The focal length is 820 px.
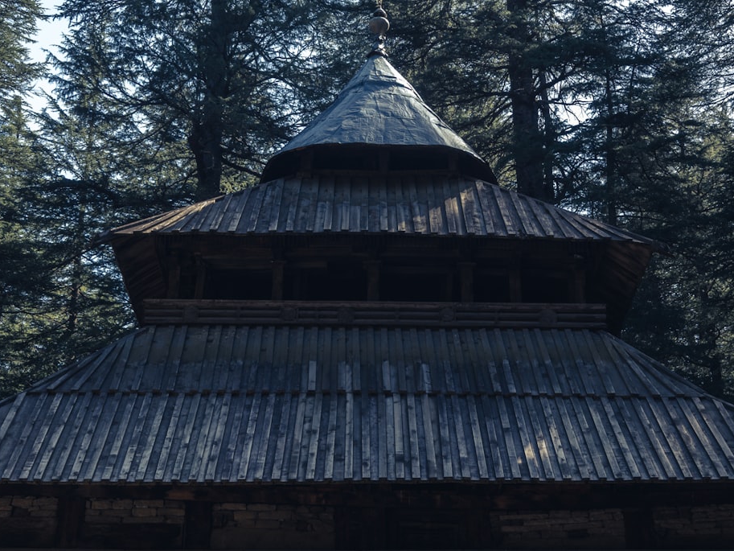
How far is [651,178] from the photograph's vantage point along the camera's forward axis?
22.1 metres

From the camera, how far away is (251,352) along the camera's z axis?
38.4ft

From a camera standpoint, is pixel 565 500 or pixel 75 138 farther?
pixel 75 138

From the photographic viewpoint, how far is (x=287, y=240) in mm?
12768

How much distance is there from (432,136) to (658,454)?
23.1 feet

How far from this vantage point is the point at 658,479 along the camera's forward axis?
9.62 meters

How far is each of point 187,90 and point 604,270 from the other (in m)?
15.3

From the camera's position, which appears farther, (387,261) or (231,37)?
(231,37)

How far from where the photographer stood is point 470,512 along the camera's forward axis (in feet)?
34.2

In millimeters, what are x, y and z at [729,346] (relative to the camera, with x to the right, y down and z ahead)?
(9878, 1927, 22199)

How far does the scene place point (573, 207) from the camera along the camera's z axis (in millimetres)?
22100

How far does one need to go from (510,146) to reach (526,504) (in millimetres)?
13646

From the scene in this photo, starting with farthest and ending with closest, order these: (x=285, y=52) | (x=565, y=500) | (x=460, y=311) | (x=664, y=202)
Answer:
(x=285, y=52), (x=664, y=202), (x=460, y=311), (x=565, y=500)

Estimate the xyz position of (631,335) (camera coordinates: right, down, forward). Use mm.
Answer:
(7004, 1575, 21612)

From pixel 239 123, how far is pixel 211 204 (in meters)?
10.0

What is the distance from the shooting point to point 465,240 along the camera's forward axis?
498 inches

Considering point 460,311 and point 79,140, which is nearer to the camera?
point 460,311

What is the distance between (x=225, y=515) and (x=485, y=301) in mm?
6337

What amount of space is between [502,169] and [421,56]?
4.17 metres

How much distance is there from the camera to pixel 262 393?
1096 cm

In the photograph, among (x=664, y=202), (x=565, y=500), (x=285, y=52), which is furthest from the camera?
(x=285, y=52)

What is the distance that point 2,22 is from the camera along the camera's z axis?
26957mm

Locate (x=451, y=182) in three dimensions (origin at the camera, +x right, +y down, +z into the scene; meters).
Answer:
(1.46, -1.60, 14.17)
